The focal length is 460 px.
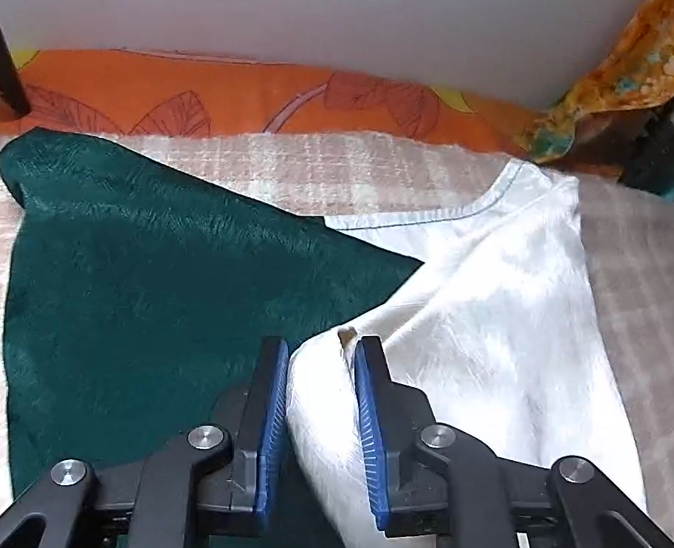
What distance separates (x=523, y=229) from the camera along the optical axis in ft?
0.612

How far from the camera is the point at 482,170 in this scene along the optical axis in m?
0.223

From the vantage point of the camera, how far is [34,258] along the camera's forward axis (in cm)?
12.0

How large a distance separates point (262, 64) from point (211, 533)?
23.8 centimetres

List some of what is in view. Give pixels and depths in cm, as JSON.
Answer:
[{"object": "orange sheet", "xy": [198, 97], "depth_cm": 20.8}]

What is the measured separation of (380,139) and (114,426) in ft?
0.563

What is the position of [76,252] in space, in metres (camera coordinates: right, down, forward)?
(-0.081, -0.005, 0.125)

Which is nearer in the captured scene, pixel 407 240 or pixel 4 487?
pixel 4 487

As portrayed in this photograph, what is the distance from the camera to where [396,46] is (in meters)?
0.247

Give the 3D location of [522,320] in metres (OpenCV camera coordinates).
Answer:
(0.071, 0.019, 0.164)

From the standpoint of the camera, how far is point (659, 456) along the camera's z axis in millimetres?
167

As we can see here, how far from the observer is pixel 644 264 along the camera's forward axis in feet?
0.766

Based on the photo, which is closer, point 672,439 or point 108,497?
point 108,497

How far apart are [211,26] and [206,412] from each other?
0.673ft

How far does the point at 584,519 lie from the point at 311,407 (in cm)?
7.4

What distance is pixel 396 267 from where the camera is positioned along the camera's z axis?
0.547ft

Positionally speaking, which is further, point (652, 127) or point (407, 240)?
point (652, 127)

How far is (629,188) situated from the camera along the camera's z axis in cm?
26.6
